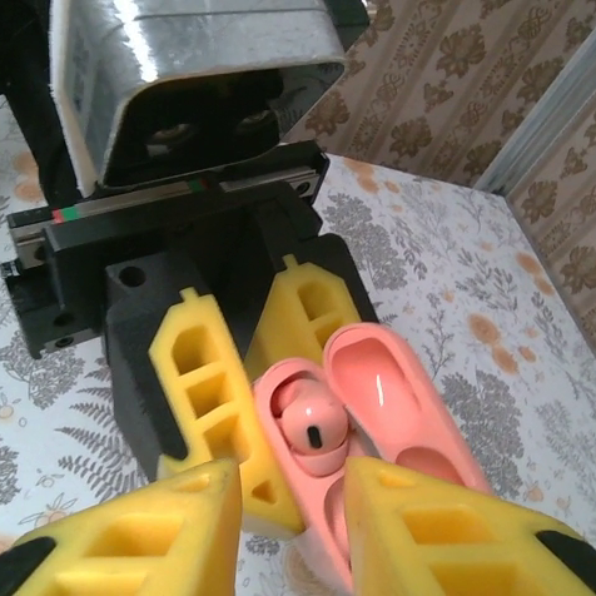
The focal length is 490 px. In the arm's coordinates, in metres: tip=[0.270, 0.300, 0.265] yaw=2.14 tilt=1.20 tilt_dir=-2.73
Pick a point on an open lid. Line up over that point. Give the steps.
Open lid: pixel (385, 382)
Where the gripper would land: (257, 519)
Error right in the image ≈ 0.024 m
Error up in the image ≈ 0.027 m
Image right, in the arm's axes = (cos(yaw), sin(yaw)) = (cos(2.14), sin(2.14)) = (-0.539, 0.842)
Image up, in the arm's axes = (-sin(yaw), cos(yaw)) = (-0.842, -0.539)
Move = error right × image right + error up × image up = 0.024 × (-0.539, 0.842) + 0.027 × (-0.842, -0.539) = (-0.036, 0.006) m
Goal = tip + move = (0.270, 0.300) + (-0.036, 0.006) = (0.234, 0.306) m
Length of the move = √((-0.036)² + 0.006²) = 0.036 m
Lined up already (within 0.02 m)? 0.036 ≥ 0.02, so no
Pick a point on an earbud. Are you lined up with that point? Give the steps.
Earbud: pixel (313, 427)
Where the gripper would land: (257, 519)
Error right in the image ≈ 0.007 m
Error up in the image ≈ 0.015 m
Image right, in the arm's axes = (cos(yaw), sin(yaw)) = (cos(2.14), sin(2.14)) = (-0.539, 0.842)
Image up, in the arm's axes = (-sin(yaw), cos(yaw)) = (-0.842, -0.539)
Move = error right × image right + error up × image up = 0.007 × (-0.539, 0.842) + 0.015 × (-0.842, -0.539) = (-0.016, -0.002) m
Goal = tip + move = (0.270, 0.300) + (-0.016, -0.002) = (0.254, 0.298) m
Length of the move = √((-0.016)² + (-0.002)²) = 0.016 m
Lined up (within 0.02 m)? 0.016 < 0.02, so yes
